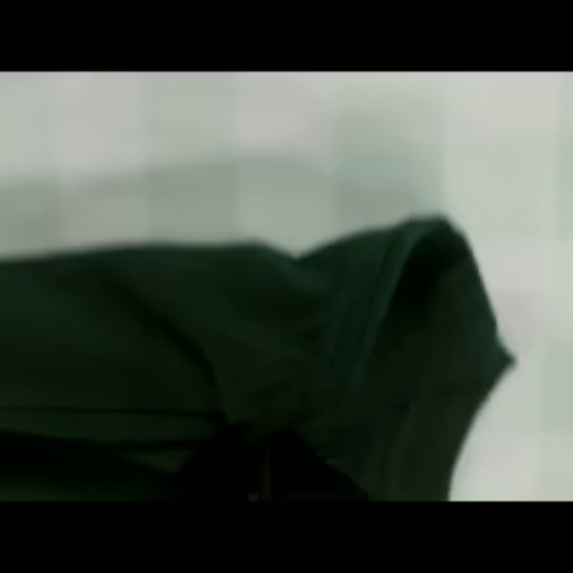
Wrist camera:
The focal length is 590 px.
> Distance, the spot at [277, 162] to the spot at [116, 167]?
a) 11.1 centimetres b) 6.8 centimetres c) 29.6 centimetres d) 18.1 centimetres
b
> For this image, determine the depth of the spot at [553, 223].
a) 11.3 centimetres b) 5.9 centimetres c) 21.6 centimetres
c
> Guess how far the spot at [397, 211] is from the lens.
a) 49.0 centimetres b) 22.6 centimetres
b
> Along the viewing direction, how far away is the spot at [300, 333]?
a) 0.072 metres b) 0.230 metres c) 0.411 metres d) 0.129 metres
b
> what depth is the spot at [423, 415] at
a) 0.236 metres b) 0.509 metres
a
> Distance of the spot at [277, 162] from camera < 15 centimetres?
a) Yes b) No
b
